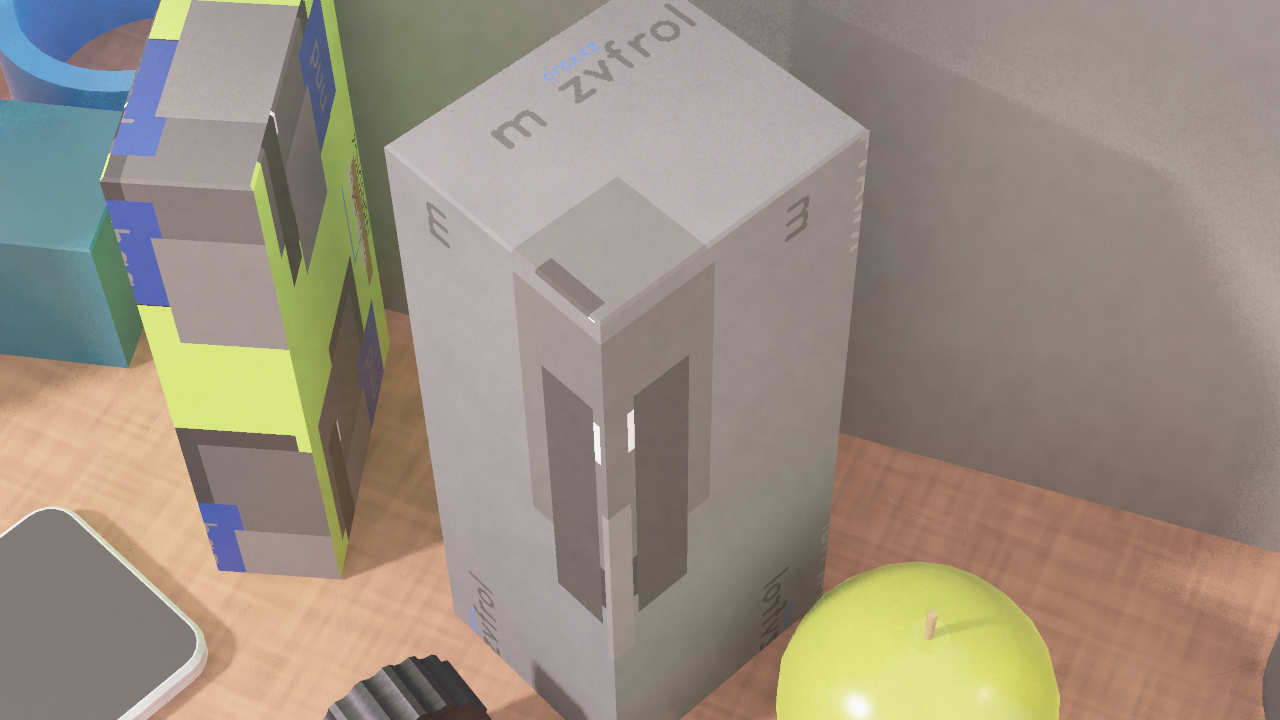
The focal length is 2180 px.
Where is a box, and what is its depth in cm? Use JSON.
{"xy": [632, 351], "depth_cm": 44.8}
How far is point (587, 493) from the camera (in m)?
0.487
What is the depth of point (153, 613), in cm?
60.5
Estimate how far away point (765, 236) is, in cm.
45.9
